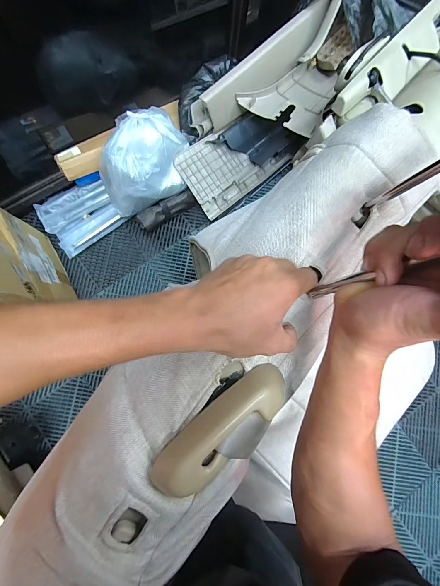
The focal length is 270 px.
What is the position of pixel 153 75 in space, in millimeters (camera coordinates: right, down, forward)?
(-232, -757, 943)

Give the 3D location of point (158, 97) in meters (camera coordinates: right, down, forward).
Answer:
(-0.222, -0.707, 0.980)

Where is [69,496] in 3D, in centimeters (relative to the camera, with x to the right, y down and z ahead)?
(-14.5, 19.6, 26.2)

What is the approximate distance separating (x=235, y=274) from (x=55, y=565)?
304 mm

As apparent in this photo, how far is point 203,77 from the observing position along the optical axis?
90.9cm

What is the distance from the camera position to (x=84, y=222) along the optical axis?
3.147 feet

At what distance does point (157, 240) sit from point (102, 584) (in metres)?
0.88

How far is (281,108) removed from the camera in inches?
35.14

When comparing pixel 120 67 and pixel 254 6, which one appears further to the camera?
pixel 120 67

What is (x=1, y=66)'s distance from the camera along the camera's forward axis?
3.242 ft

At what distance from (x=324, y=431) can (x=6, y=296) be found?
1.971 ft

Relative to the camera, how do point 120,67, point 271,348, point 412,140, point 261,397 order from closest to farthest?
1. point 271,348
2. point 261,397
3. point 412,140
4. point 120,67

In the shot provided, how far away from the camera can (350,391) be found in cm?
22.2

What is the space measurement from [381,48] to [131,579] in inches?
41.52

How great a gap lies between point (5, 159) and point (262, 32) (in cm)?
98.2

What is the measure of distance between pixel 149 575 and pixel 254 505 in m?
0.51

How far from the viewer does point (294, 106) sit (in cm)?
88.9

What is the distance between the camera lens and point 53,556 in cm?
24.4

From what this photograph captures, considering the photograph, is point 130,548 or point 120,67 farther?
point 120,67

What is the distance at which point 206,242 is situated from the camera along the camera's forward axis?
47.2 centimetres

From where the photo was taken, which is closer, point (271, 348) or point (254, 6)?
point (271, 348)

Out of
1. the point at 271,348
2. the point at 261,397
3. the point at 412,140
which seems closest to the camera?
the point at 271,348

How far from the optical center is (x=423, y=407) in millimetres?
966
